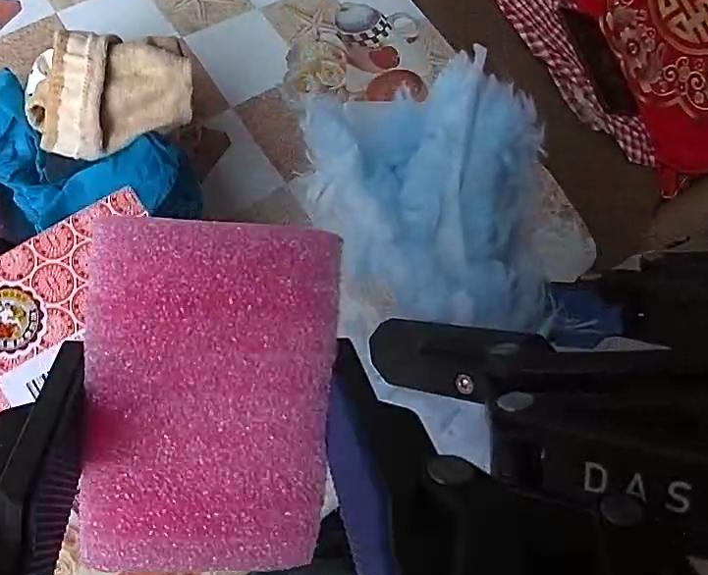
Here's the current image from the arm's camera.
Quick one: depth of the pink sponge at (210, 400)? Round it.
4 in.

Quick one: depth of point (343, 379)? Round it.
4 in.

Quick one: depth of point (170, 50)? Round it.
10 in.

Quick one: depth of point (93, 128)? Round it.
10 in.

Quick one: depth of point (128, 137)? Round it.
10 in.

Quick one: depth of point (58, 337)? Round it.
6 in.

